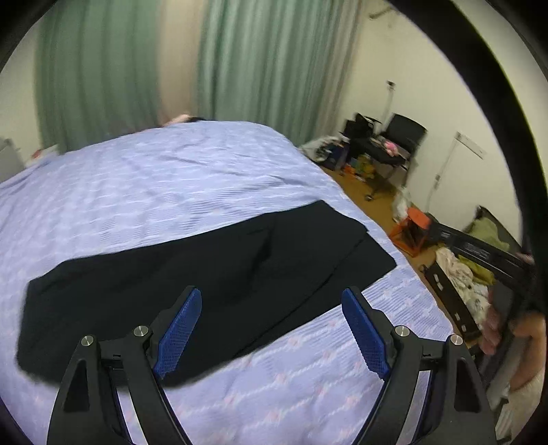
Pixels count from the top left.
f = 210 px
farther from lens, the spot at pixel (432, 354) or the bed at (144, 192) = bed at (144, 192)
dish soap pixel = Not in this picture
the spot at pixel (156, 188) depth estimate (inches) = 19
